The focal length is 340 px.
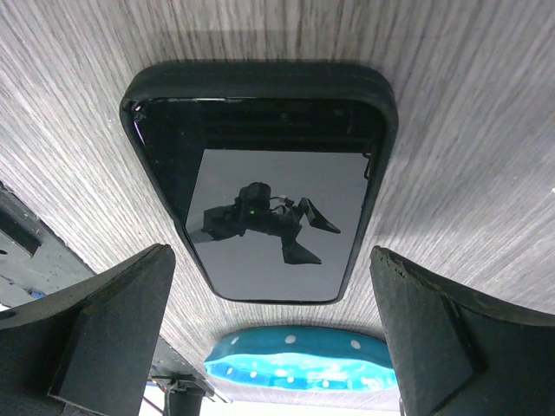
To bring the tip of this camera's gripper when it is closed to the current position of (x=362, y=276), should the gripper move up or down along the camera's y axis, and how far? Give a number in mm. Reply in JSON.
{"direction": "down", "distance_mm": 20}

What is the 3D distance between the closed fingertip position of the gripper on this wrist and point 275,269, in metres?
0.021

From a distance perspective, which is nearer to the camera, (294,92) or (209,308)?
(294,92)

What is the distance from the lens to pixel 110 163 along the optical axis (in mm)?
127

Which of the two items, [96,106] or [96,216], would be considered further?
[96,216]

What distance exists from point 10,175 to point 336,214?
0.131m

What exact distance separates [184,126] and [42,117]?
54 mm

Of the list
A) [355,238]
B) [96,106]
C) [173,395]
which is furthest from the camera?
[173,395]

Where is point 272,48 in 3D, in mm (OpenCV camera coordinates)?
(-1, -41, 86)

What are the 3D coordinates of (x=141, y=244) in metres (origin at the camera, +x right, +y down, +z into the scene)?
(-0.072, 0.018, 0.178)

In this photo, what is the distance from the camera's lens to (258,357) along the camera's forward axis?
0.891ft

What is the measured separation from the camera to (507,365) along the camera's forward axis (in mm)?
62

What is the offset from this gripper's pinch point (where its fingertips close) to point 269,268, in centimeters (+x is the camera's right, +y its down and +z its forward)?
(-0.1, 1.0, 1.7)

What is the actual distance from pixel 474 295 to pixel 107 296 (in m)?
0.098

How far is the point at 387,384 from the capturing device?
34.3 cm

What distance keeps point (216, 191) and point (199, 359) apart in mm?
363

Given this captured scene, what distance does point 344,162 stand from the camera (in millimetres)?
101

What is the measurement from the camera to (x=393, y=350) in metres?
0.121

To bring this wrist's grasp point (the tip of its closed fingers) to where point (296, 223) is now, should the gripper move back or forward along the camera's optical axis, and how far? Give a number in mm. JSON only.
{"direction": "back", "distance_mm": 18}

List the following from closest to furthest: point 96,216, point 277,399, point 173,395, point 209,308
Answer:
point 96,216 < point 209,308 < point 173,395 < point 277,399

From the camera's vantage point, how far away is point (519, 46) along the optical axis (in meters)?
0.081

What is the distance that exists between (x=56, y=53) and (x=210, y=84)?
0.044 meters

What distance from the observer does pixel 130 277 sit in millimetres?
105

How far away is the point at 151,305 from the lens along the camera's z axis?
0.121 meters

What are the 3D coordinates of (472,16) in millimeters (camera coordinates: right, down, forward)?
(44, -44, 76)

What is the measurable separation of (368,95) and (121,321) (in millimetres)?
92

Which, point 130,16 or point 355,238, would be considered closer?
point 130,16
